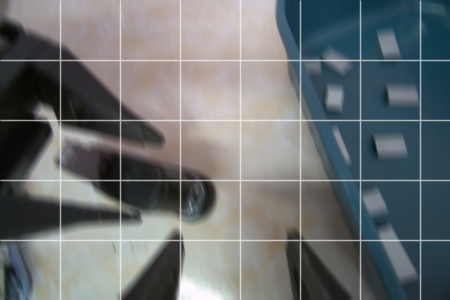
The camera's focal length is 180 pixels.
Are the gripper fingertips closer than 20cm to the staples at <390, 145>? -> yes
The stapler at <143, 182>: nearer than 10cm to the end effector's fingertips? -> yes
